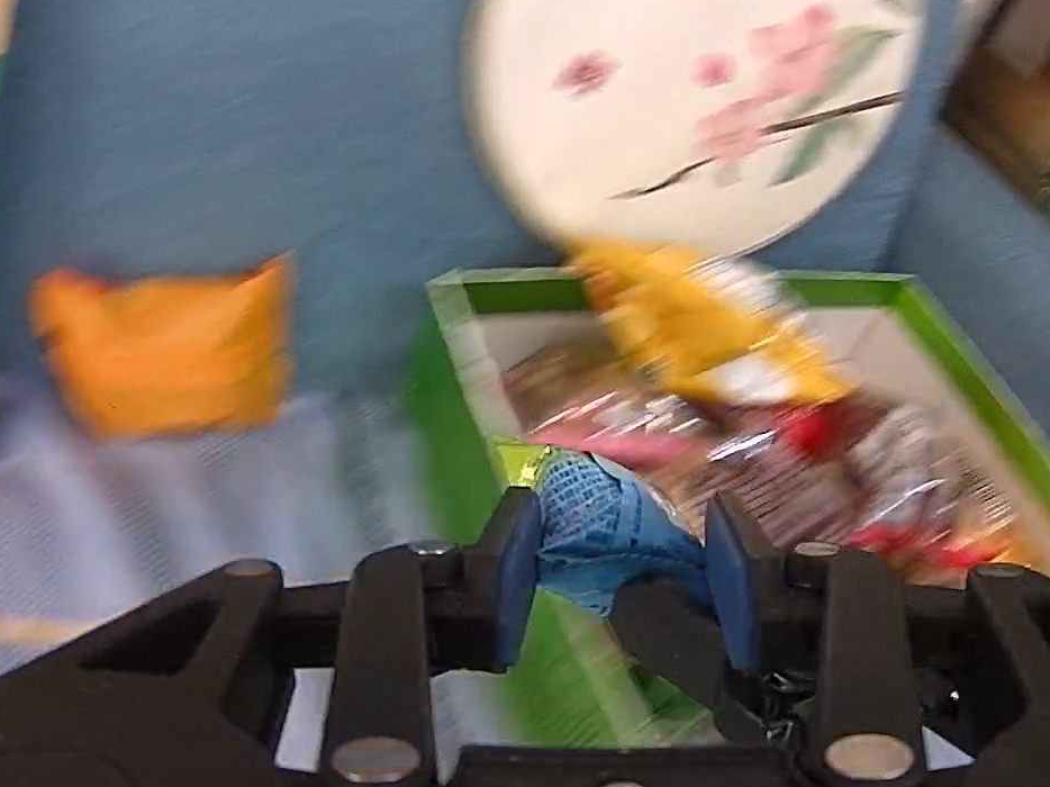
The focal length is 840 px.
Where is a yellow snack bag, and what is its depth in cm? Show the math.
Pixel: (708, 328)
Edge pixels: (704, 400), (717, 259)
Size in the image = √((717 − 704)² + (400 − 259)²) = 142 px
Actual size ≈ 5.4 cm
Distance = focal length × actual size / size in the image = 840 × 5.4 / 142 = 31.9 cm
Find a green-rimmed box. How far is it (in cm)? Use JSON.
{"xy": [571, 688], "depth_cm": 21.7}
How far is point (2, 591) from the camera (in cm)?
19.5
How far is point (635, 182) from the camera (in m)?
0.33
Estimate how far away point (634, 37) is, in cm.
29.3
